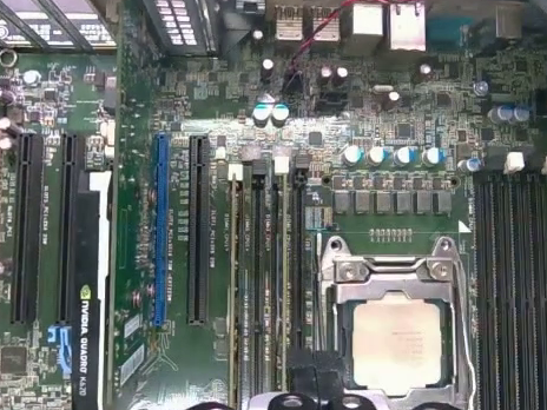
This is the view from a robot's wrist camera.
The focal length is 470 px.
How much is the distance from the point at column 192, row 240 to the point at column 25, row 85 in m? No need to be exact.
0.11 metres
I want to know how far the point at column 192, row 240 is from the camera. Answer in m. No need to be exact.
0.23 metres
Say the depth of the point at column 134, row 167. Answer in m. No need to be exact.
0.18 metres
